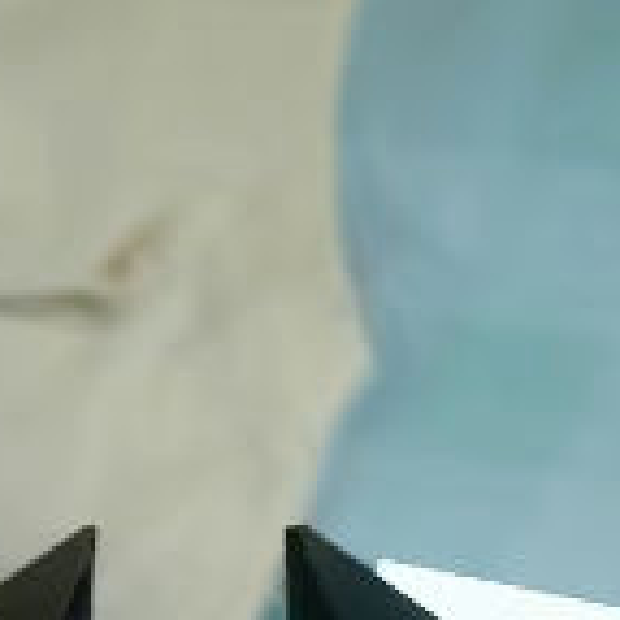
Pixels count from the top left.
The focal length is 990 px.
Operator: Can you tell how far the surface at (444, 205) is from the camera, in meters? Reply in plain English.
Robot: Along the camera's viewing axis, the surface at (444, 205) is 0.244m out.
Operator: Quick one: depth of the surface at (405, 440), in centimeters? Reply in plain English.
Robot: The surface at (405, 440) sits 27.1cm from the camera.
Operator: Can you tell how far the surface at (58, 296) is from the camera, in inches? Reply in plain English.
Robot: The distance between the lens and the surface at (58, 296) is 10.1in.
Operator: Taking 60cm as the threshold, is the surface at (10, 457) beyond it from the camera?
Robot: Nope
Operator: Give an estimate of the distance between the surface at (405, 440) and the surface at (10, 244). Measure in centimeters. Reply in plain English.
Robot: The distance of the surface at (405, 440) from the surface at (10, 244) is about 11.7cm.
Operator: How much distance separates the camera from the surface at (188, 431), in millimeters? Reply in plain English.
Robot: The surface at (188, 431) sits 273mm from the camera.
